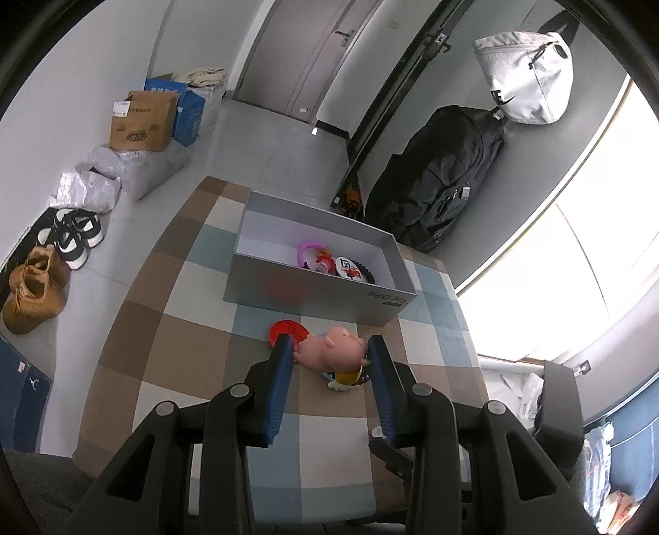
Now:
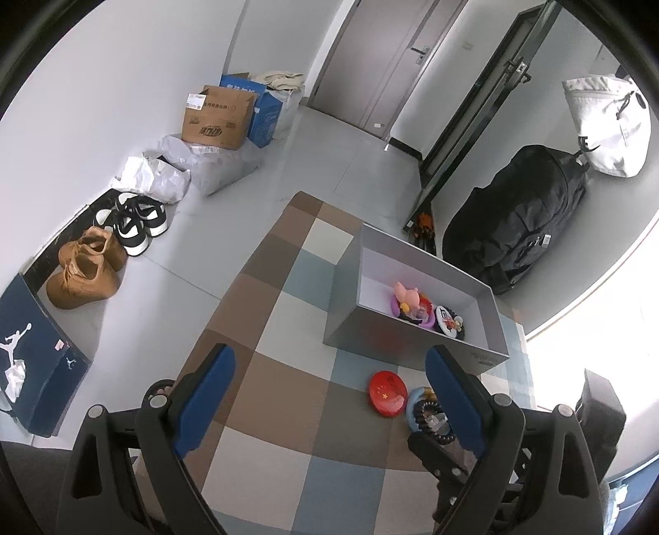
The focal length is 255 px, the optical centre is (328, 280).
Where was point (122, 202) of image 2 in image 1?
[60, 219]
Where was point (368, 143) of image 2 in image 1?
[295, 129]
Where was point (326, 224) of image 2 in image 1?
[228, 201]
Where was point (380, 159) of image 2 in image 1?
[306, 142]
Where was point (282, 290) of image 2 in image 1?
[186, 260]
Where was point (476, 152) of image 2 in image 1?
[399, 124]
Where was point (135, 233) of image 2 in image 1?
[74, 246]
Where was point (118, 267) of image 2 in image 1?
[63, 283]
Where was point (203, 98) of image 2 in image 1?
[128, 104]
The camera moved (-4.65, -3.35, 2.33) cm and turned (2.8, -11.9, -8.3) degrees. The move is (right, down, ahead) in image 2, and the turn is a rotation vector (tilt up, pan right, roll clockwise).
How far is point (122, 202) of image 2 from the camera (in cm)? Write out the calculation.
Match in image 1: (60, 219)
Lens distortion: too large to triangulate
Depth by eye ≈ 60.3 cm
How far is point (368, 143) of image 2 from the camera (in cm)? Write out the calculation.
Match in image 1: (295, 129)
Lens distortion: too large to triangulate
Depth by eye ≈ 188.9 cm
